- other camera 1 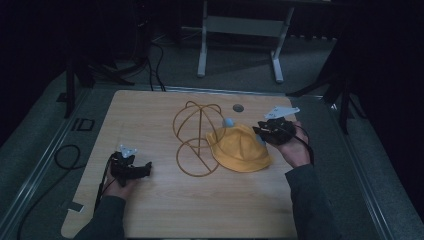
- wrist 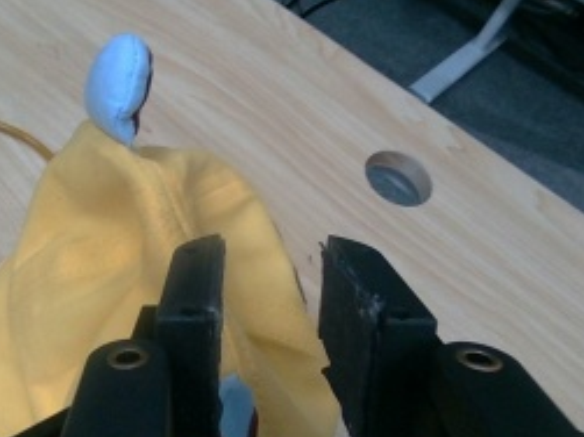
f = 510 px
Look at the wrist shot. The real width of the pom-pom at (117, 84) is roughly 1.9 centimeters.
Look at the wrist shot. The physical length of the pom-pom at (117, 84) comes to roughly 3.0 centimeters.
